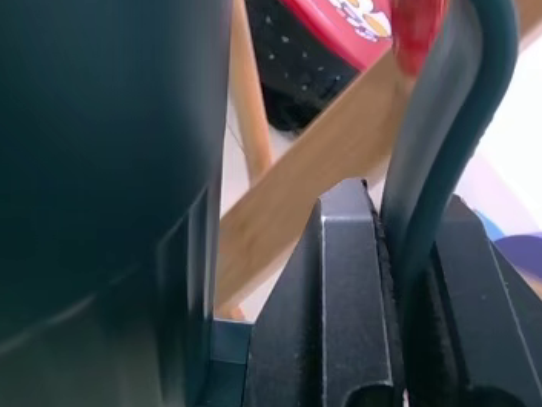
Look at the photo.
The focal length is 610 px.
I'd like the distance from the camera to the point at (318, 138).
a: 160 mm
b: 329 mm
a
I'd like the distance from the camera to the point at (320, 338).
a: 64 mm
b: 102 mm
a
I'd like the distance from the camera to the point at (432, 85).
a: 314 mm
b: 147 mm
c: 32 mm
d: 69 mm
d
